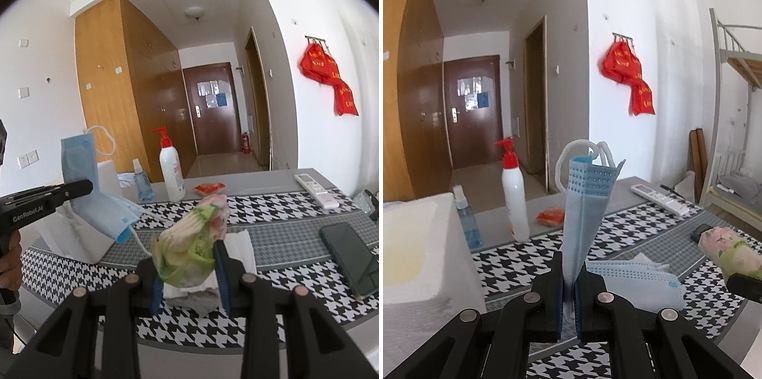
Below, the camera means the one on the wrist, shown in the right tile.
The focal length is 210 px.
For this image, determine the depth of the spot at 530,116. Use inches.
104.3 in
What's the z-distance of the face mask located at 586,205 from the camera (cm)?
8.0 cm
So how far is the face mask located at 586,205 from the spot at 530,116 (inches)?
111.0 in
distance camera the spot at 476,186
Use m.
2.609 m
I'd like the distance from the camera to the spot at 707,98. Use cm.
191.7 cm
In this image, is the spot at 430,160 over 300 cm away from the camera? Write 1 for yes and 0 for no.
0
